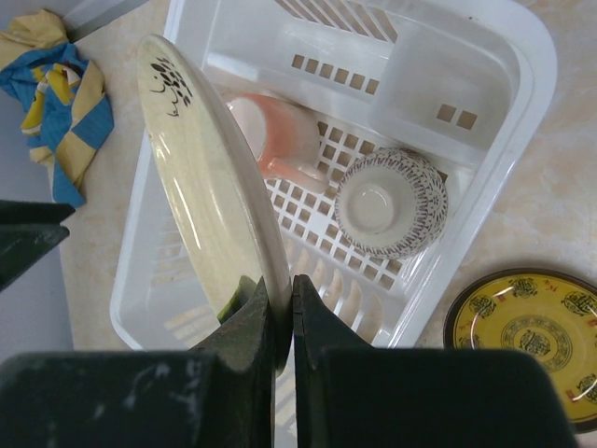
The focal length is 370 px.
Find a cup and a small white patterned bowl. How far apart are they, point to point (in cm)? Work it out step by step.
Cup: pixel (278, 130), depth ≈ 35.4 cm
Small white patterned bowl: pixel (390, 207), depth ≈ 32.7 cm
Offset in the image plane ≈ 12.7 cm
Depth offset = 35.4 - 32.7 = 2.7 cm
Total distance = sqrt(offset in the image plane^2 + depth offset^2) = sqrt(12.7^2 + 2.7^2) = 13.0 cm
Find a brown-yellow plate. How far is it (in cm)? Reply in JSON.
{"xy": [535, 312], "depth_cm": 32.9}
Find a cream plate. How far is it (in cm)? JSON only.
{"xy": [215, 187], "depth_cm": 16.9}
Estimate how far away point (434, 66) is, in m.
0.343
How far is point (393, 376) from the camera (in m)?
0.032
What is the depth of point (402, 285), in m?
0.392
